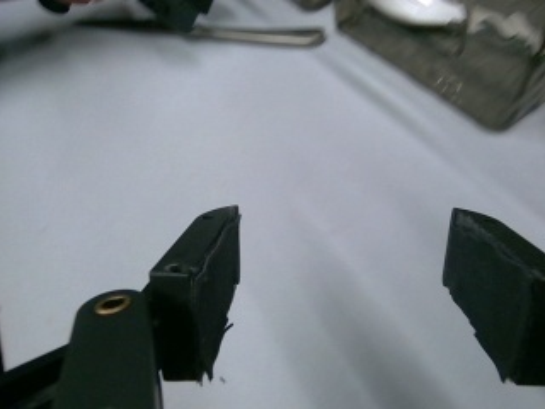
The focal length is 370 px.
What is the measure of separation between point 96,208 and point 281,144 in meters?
0.11

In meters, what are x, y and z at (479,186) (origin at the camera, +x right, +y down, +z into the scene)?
(0.103, -0.009, 0.174)

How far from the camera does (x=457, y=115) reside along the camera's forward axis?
0.662 ft

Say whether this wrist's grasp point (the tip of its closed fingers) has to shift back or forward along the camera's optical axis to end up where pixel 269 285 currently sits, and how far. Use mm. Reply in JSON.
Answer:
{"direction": "forward", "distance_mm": 62}

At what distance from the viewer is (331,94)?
233mm

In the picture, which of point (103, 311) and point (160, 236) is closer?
point (103, 311)

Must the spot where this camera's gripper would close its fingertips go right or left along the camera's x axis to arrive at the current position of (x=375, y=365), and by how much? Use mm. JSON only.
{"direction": "right", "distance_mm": 22}

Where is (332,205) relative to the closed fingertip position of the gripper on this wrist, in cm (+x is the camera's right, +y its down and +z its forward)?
(1.2, -0.6, 7.8)

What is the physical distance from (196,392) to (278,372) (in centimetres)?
3.5

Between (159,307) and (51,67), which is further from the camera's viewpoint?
(51,67)

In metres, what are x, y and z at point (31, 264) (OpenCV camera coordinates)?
(-0.130, 0.033, 0.212)

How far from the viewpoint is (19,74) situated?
326 millimetres

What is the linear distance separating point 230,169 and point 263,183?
0.076 feet

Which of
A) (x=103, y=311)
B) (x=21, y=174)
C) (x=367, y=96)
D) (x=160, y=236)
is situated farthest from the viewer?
(x=21, y=174)

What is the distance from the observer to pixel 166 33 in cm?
31.6

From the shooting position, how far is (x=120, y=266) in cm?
19.8

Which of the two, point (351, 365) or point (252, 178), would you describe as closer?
point (351, 365)

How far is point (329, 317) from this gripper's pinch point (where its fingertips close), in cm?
6.4

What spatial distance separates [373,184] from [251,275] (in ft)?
0.25

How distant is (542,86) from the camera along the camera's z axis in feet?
0.57

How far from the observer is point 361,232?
0.18 m

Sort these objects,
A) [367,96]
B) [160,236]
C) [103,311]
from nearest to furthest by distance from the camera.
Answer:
[103,311], [160,236], [367,96]

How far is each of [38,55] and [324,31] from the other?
249mm

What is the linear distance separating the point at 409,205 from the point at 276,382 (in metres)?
0.10

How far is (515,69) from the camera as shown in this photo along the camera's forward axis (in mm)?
159

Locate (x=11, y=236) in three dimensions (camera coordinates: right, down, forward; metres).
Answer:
(-0.150, 0.018, 0.227)

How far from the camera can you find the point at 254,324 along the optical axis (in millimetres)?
165
